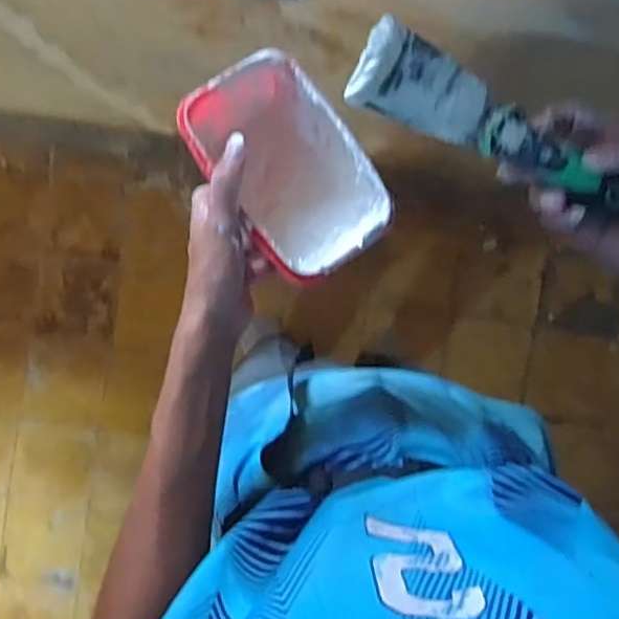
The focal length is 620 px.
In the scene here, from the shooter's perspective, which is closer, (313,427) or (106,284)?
(313,427)

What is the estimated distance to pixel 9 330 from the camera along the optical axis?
159.8 cm

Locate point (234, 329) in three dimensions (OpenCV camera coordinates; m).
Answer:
(-0.055, 0.014, 0.455)

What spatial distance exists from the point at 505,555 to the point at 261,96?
37.8 centimetres

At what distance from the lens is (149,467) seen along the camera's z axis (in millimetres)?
429

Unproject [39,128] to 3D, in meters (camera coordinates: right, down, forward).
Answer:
(-0.673, -0.451, 1.551)

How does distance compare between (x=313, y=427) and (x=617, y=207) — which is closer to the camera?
(x=617, y=207)

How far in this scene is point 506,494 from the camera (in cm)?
44.1

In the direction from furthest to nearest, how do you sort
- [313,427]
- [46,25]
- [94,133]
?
1. [94,133]
2. [46,25]
3. [313,427]

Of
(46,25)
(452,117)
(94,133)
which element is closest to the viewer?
(452,117)

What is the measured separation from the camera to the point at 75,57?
3.364 ft

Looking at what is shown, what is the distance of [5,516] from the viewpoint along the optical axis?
1.620m

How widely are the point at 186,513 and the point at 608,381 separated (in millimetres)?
1463

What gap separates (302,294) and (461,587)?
1.240 meters

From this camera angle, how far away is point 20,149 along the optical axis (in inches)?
61.80

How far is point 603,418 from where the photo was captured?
1650 millimetres

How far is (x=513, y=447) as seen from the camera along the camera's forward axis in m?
0.562

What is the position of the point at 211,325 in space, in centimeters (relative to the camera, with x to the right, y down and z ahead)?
(-6.9, 1.1, 43.7)

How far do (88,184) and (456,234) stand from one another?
0.919 meters

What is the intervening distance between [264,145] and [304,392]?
9.93 inches

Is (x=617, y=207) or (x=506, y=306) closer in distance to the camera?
(x=617, y=207)

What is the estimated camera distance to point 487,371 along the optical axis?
61.84 inches

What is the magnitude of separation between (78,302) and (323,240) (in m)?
1.238
